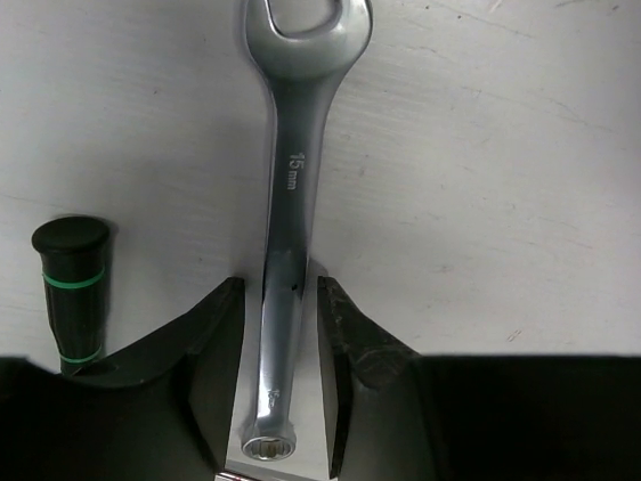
[request] Need depth of the spot at 14,80 from the camera. Tell me briefly.
[reply] The camera is 10.4 centimeters from the spot at 14,80.
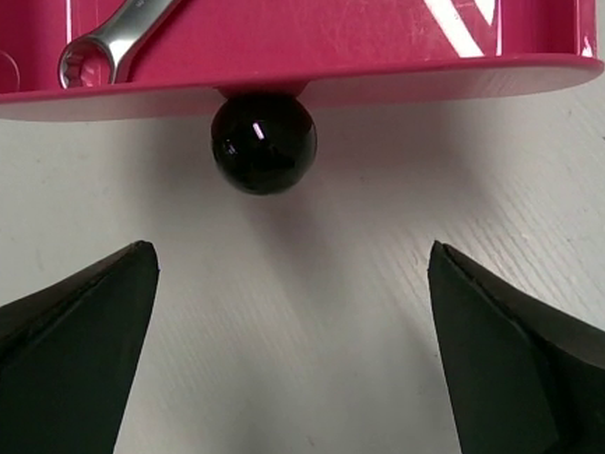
[request] Need depth of the spot at 126,396 from the camera. Tell me briefly.
[reply] The camera is 12.7 centimeters from the spot at 126,396.
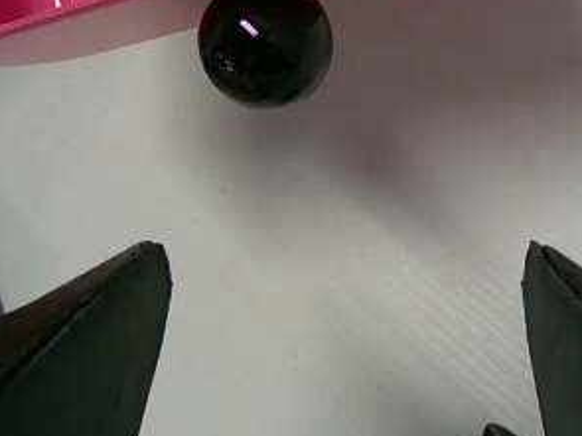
[request] Need depth of the spot at 251,135 from the camera. Tell me briefly.
[reply] The camera is 31.5 centimeters from the spot at 251,135.
